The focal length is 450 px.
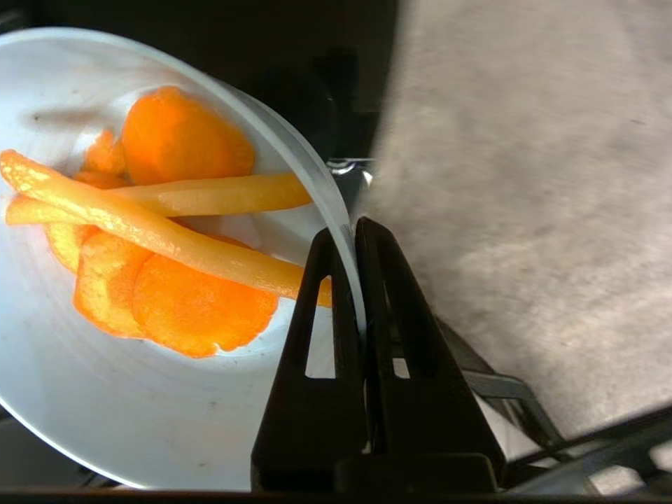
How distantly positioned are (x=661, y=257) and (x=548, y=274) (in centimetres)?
18.3

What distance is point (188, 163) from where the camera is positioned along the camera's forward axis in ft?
0.445

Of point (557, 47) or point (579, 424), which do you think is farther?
point (579, 424)

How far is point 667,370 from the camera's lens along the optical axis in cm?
85.0

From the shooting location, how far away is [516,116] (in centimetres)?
68.3

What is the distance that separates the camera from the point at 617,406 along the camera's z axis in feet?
2.878

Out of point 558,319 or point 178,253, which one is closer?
point 178,253

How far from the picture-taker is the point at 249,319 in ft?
0.461

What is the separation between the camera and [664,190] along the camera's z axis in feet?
2.373

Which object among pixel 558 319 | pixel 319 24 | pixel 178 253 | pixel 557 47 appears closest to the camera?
pixel 178 253

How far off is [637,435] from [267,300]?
25.6cm

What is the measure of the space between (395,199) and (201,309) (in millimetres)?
619

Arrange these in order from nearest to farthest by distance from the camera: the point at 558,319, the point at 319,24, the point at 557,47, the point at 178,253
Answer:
the point at 178,253 → the point at 319,24 → the point at 557,47 → the point at 558,319

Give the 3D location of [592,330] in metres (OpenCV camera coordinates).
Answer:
(0.456, 0.140, 0.818)

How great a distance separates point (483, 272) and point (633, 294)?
26.5cm

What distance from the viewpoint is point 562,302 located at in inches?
31.34

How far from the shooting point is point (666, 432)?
268mm

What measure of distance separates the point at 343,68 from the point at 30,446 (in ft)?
1.313

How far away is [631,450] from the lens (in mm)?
271

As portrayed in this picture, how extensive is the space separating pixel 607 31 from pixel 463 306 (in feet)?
1.520

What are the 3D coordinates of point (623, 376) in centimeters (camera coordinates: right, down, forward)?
(53.3, 23.2, 85.4)

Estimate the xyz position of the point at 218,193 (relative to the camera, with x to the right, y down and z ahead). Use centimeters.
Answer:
(-3.4, -1.7, 12.8)
